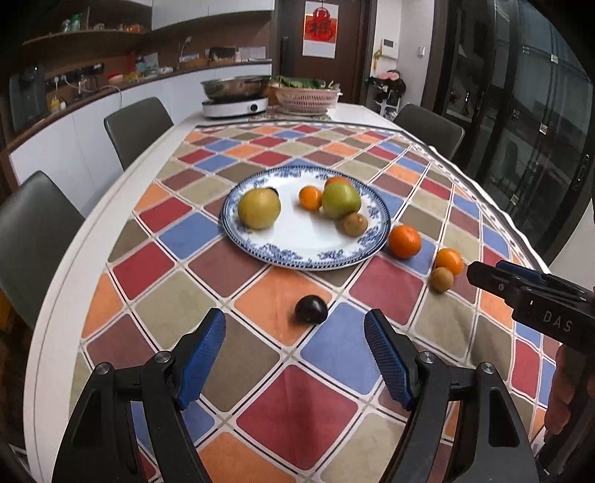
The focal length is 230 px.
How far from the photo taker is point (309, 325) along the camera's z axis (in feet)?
0.622

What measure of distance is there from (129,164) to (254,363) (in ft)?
2.541

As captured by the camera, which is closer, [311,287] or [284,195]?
[311,287]

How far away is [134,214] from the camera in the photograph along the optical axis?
0.946 ft

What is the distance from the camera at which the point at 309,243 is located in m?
0.254

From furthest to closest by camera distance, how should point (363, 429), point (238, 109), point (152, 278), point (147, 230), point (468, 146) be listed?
1. point (468, 146)
2. point (238, 109)
3. point (147, 230)
4. point (152, 278)
5. point (363, 429)

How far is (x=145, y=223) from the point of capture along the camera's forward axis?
0.274 m

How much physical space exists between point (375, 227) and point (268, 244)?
13.1 cm

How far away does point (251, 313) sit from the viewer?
19.5cm

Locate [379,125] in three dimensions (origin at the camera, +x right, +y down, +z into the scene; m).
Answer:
(0.319, -0.480, 0.722)

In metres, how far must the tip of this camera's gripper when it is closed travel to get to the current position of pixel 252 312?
0.077

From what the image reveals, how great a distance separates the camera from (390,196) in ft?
1.125

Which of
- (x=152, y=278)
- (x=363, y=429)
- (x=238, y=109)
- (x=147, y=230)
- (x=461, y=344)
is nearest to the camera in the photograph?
(x=363, y=429)

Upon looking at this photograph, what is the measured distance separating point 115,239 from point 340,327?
0.311 metres

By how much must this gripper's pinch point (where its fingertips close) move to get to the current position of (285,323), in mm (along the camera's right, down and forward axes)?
(-8, 26, 59)

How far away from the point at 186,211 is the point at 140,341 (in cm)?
19.0

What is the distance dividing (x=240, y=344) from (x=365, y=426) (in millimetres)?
121

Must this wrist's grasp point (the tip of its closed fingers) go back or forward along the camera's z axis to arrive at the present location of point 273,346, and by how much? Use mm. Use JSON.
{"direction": "forward", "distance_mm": 44}

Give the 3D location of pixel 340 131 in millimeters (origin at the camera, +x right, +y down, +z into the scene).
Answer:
(130, -346, 580)

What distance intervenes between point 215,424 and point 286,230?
21.4cm

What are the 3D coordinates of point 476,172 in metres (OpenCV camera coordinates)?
(1.252, -0.553, 1.130)

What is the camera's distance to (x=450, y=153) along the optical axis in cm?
57.6

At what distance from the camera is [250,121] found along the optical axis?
631 millimetres

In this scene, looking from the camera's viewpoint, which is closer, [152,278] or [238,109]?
[152,278]

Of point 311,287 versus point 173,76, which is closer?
point 311,287

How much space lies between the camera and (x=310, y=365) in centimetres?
16.5

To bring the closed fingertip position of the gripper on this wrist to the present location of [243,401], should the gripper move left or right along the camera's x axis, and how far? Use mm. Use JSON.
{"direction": "left", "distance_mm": 38}
